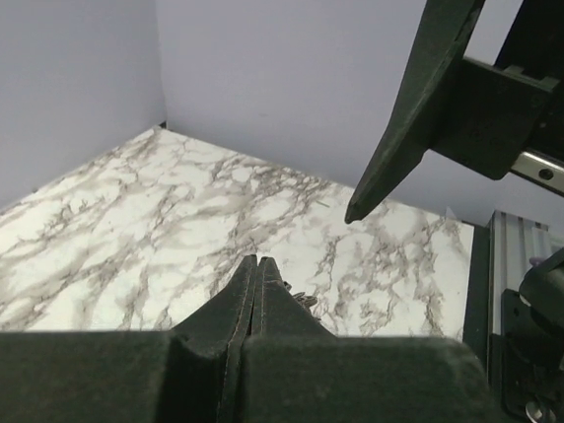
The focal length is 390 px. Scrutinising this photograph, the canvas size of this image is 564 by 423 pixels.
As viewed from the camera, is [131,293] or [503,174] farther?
[131,293]

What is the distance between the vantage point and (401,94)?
0.160 m

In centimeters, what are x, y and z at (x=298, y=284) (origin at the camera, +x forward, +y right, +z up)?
(54.2, 2.3, -10.3)

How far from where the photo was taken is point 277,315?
0.290 feet

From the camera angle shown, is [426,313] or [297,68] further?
[297,68]

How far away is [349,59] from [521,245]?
0.435 meters

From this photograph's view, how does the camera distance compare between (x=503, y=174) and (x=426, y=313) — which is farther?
(x=426, y=313)

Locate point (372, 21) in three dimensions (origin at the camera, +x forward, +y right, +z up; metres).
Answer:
(0.636, 0.148, 0.312)

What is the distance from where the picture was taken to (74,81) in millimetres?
667

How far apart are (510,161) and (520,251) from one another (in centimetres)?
54.9

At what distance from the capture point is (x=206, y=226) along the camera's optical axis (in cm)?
62.6

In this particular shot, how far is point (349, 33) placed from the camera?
0.660 metres

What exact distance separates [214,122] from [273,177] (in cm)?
22.8

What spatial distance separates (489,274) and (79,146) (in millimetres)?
750

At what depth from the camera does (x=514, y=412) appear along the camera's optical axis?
1.362ft

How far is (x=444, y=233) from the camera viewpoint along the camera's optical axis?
2.189ft

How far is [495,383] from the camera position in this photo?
1.469 feet

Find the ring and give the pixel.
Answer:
[306,300]
